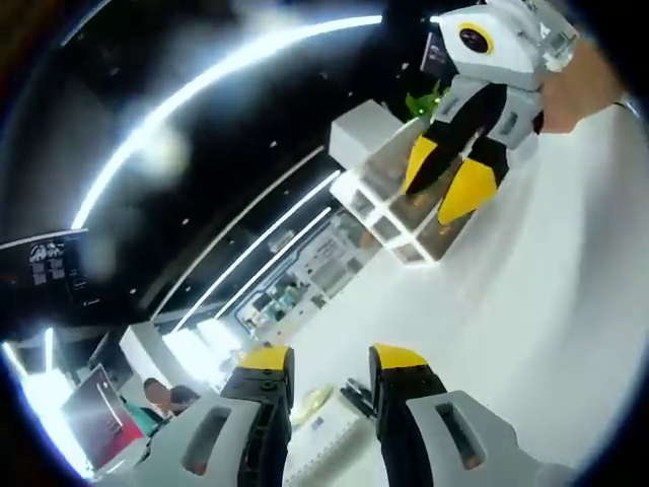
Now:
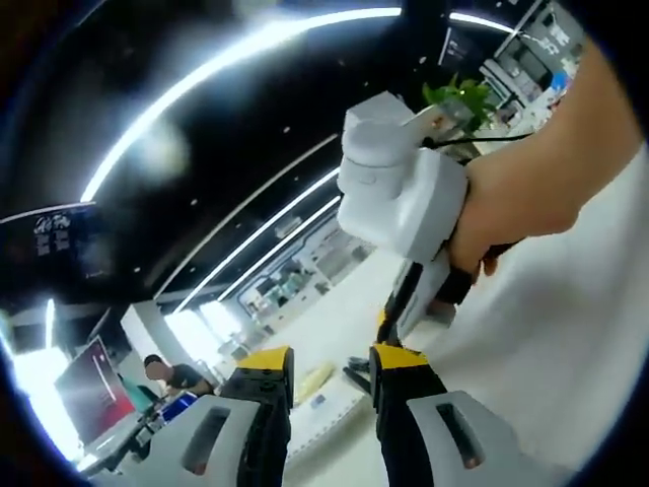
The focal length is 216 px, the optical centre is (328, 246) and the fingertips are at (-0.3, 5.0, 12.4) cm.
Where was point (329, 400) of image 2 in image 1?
[327, 422]
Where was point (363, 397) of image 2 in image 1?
[360, 418]
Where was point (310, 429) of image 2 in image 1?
[311, 450]
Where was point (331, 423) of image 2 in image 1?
[330, 443]
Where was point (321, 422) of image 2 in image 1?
[321, 443]
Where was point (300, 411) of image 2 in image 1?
[301, 432]
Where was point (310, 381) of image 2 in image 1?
[310, 402]
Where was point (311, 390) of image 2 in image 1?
[311, 411]
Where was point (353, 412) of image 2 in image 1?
[351, 431]
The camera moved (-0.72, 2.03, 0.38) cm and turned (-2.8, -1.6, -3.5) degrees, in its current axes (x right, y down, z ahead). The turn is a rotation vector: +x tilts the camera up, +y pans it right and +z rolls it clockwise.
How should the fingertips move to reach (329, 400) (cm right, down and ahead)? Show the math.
Match in image 1: (327, 422)
Lens distortion: too large to triangulate
Depth by eye: about 16.8 cm
Right of the camera: about 0.0 cm
Down from the camera: about 14.6 cm
Offset = (right, down, depth) - fingertips = (0.0, 14.6, 16.8) - (-0.3, 5.0, 12.4) = (0.3, 9.6, 4.4) cm
Between the fingers? no
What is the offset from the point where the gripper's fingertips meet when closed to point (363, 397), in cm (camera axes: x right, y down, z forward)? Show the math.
Match in image 1: (360, 418)
Lens distortion: too large to triangulate
Depth by eye: about 14.4 cm
Right of the camera: about 2.8 cm
Down from the camera: about 12.3 cm
Offset = (right, down, depth) - fingertips = (2.8, 12.3, 14.4) - (-0.3, 5.0, 12.4) = (3.1, 7.3, 2.0) cm
Between the fingers? no
